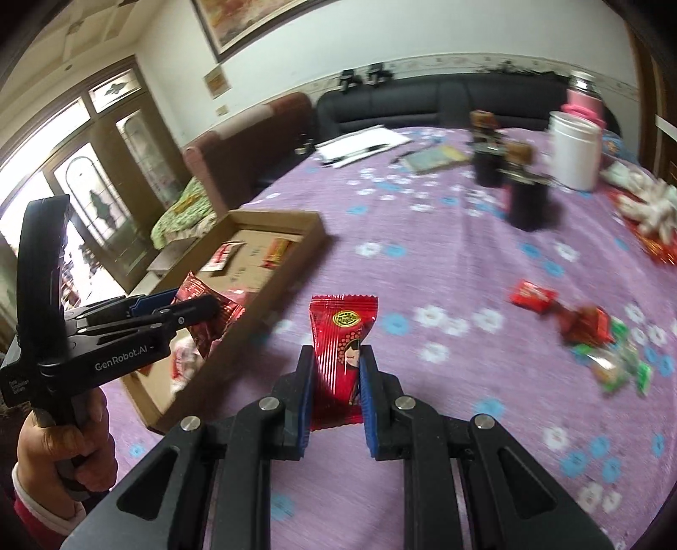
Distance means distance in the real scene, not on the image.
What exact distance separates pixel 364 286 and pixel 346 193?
0.692 feet

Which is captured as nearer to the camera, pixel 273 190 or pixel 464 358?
pixel 464 358

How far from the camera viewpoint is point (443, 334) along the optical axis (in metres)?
0.193

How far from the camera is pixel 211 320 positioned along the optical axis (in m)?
0.180

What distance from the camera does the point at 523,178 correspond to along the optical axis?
0.202m

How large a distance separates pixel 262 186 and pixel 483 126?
126.2 cm

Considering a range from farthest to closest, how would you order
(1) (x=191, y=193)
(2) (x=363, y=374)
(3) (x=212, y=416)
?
(1) (x=191, y=193), (3) (x=212, y=416), (2) (x=363, y=374)

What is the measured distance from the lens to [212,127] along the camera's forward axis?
7.204ft

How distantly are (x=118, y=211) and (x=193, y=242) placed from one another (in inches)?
78.92

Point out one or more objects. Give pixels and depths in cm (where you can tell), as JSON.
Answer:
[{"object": "white container", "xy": [576, 148]}, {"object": "purple cloth", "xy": [444, 262], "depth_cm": 24.0}, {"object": "box", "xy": [271, 220], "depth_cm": 36.2}, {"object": "bright red snack packet", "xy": [341, 356], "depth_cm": 11.2}]

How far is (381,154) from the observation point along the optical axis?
49.2cm

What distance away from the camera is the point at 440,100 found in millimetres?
1012

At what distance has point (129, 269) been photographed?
2363 millimetres

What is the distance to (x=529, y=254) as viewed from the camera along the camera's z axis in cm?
20.7

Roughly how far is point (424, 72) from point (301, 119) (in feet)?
2.901

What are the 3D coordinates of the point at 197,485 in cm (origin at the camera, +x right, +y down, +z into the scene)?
(-3.7, 5.3, 4.6)

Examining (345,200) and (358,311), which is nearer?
(358,311)

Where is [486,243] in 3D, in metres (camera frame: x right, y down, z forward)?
(0.155, -0.043, 0.236)
